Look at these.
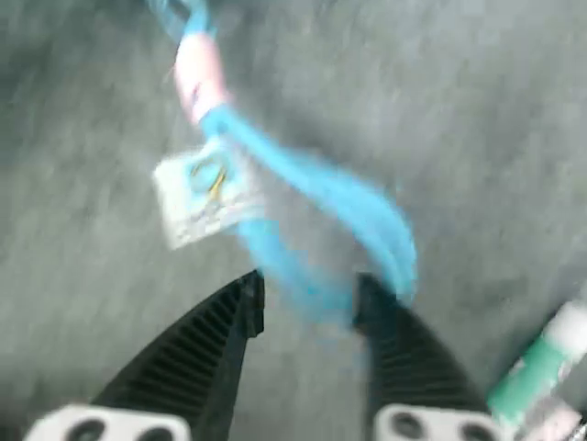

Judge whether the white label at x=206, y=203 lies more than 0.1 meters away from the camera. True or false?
True
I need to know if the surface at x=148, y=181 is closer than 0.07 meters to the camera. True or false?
False
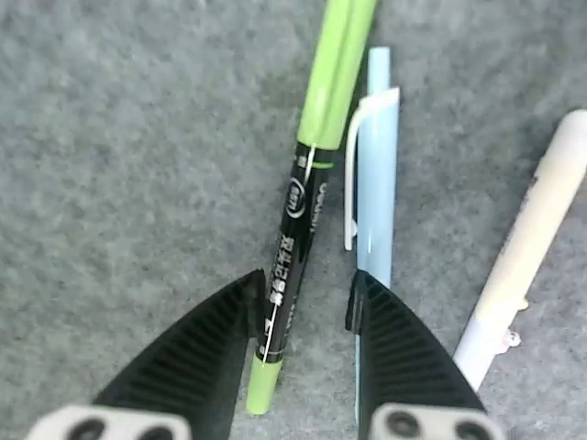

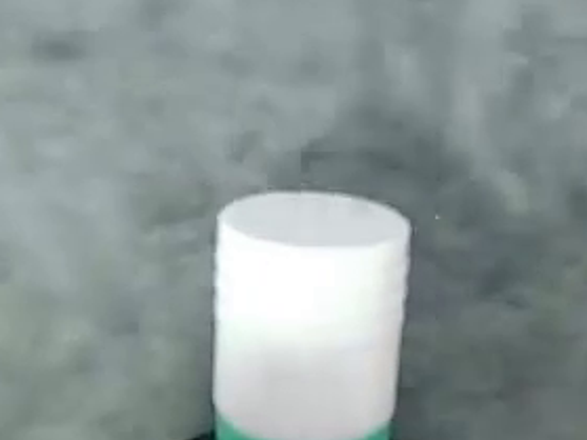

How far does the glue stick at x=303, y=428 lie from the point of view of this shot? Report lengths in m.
0.102 meters.
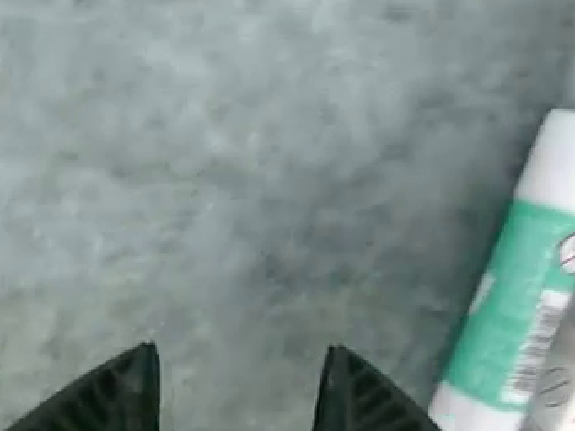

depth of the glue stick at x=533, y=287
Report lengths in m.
That's 0.178 meters.
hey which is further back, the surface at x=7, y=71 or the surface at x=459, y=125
The surface at x=459, y=125, I'd say.
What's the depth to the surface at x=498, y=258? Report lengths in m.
That's 0.183 meters.
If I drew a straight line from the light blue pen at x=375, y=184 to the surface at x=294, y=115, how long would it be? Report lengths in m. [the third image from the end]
About 0.031 meters apart.
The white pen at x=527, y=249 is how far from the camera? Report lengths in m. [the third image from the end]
I'd say 0.136 meters.
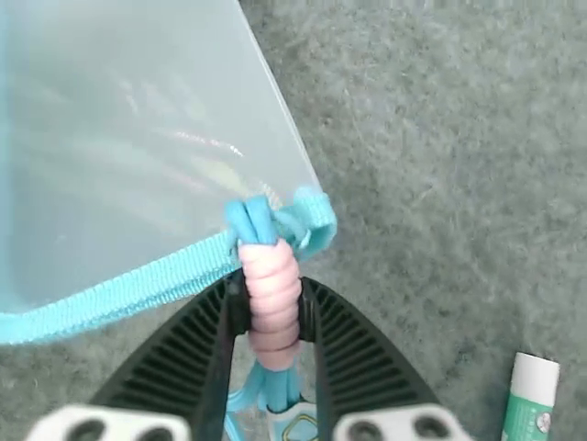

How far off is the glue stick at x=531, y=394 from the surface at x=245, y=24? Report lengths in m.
It's about 0.252 meters.
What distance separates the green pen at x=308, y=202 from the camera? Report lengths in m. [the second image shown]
About 0.122 meters from the camera.
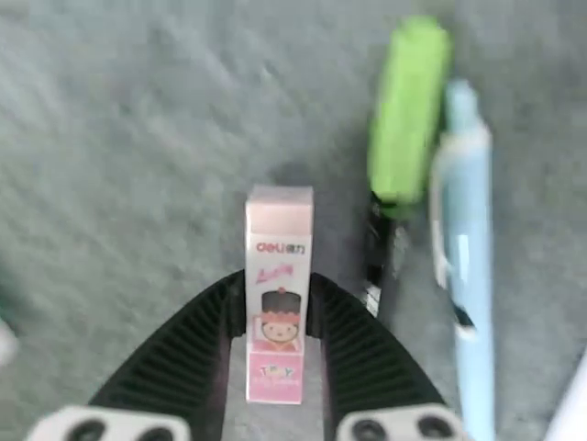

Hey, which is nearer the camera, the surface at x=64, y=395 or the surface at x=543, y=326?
The surface at x=543, y=326 is closer.
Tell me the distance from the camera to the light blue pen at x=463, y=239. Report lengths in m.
It's 0.118 meters away.
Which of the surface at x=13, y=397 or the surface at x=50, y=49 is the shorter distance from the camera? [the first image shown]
I'd say the surface at x=50, y=49.
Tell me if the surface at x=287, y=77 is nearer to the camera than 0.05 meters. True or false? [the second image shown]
False
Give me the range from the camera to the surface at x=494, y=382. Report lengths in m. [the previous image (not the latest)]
0.219 meters, roughly.
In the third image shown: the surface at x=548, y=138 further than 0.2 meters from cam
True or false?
False
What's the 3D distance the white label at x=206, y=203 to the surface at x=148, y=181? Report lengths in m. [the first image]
Estimated: 0.026 meters.
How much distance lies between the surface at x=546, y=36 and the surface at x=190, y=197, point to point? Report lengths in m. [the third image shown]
It comes to 0.046 meters.
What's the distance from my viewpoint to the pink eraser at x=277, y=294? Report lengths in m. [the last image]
Looks like 0.113 meters.
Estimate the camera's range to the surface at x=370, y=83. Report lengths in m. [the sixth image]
0.107 meters from the camera.
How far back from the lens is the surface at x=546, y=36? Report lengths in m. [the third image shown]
0.110 meters from the camera.
